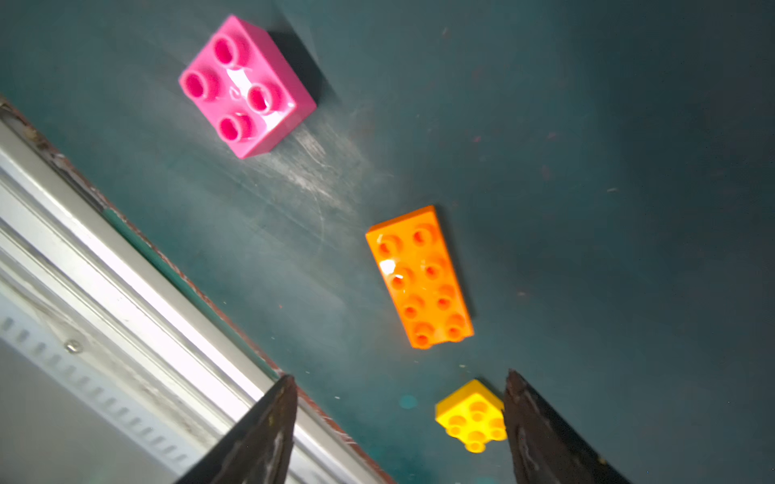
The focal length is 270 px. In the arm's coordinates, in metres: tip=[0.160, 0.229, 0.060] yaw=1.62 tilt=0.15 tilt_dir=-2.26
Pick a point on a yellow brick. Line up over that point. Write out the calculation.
Yellow brick: at (472, 414)
Where the gripper would land: (408, 323)
Gap right in the image ≈ 0.038 m
Gap up in the image ≈ -0.058 m
Image right, in the arm's axes = (cos(yaw), sin(yaw)) = (cos(1.62), sin(1.62)) = (-0.049, 0.999)
Image up, in the arm's axes = (-sin(yaw), cos(yaw)) = (-0.999, -0.049)
Move = gap right × image right + gap up × image up = 0.038 × (-0.049, 0.999) + (-0.058) × (-0.999, -0.049) = (0.056, 0.041) m
Target = tip + move = (0.160, 0.229) + (0.056, 0.041) = (0.216, 0.270) m
Distance to move = √(0.056² + 0.041²) = 0.069 m
Already lined up (within 0.02 m)? 0.069 ≥ 0.02, so no
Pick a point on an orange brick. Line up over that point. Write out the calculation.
Orange brick: at (419, 276)
Where the gripper would land: (408, 323)
Gap right in the image ≈ 0.004 m
Gap up in the image ≈ 0.023 m
Image right, in the arm's axes = (cos(yaw), sin(yaw)) = (cos(1.62), sin(1.62)) = (-0.049, 0.999)
Image up, in the arm's axes = (-sin(yaw), cos(yaw)) = (-0.999, -0.049)
Move = gap right × image right + gap up × image up = 0.004 × (-0.049, 0.999) + 0.023 × (-0.999, -0.049) = (-0.023, 0.003) m
Target = tip + move = (0.160, 0.229) + (-0.023, 0.003) = (0.137, 0.232) m
Distance to move = √((-0.023)² + 0.003²) = 0.023 m
Already lined up (within 0.02 m)? 0.023 ≥ 0.02, so no
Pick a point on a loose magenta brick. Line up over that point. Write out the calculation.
Loose magenta brick: at (248, 85)
Where the gripper would land: (408, 323)
Gap right in the image ≈ -0.058 m
Gap up in the image ≈ 0.094 m
Image right, in the arm's axes = (cos(yaw), sin(yaw)) = (cos(1.62), sin(1.62)) = (-0.049, 0.999)
Image up, in the arm's axes = (-sin(yaw), cos(yaw)) = (-0.999, -0.049)
Move = gap right × image right + gap up × image up = -0.058 × (-0.049, 0.999) + 0.094 × (-0.999, -0.049) = (-0.091, -0.063) m
Target = tip + move = (0.160, 0.229) + (-0.091, -0.063) = (0.069, 0.166) m
Distance to move = √((-0.091)² + (-0.063)²) = 0.111 m
Already lined up (within 0.02 m)? 0.111 ≥ 0.02, so no
